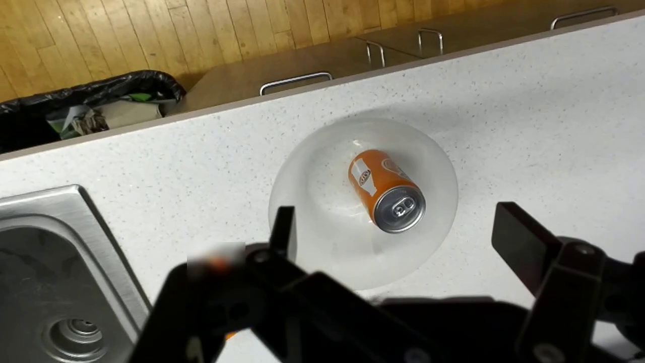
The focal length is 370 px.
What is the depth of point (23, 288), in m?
0.54
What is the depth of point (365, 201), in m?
0.38
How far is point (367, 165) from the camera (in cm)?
40.5
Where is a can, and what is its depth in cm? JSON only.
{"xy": [390, 194], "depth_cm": 35.2}
